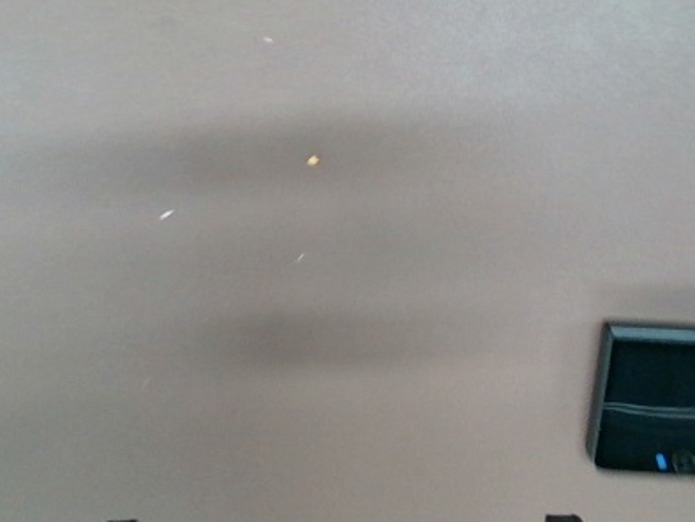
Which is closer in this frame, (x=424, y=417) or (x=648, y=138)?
(x=648, y=138)

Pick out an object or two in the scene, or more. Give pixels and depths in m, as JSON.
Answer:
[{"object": "black phone", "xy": [671, 397], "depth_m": 0.341}]

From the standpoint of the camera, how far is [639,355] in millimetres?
338

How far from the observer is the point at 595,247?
336mm

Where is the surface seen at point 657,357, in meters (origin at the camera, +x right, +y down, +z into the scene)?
(0.158, 0.049, 0.337)

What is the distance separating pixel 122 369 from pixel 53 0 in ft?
0.634

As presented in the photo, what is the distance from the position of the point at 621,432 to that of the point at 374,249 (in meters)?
0.163

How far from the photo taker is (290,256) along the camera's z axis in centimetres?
35.8

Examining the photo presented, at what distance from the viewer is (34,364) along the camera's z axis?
39.5cm

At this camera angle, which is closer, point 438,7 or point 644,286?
point 438,7

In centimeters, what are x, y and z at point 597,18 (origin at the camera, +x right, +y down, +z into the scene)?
(11.5, -11.1, 30.8)

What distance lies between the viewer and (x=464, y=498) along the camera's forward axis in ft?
1.254

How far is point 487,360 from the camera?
1.178 feet

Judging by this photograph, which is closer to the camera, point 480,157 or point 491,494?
point 480,157

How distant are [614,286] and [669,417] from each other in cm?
7.6

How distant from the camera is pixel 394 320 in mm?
360

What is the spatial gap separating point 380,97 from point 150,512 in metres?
0.278

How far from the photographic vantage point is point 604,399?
13.63 inches
